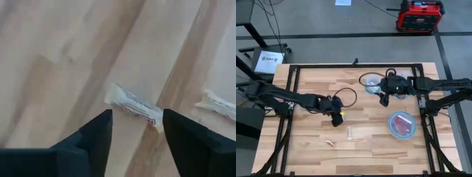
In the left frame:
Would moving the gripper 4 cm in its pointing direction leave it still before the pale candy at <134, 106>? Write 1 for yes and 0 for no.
1
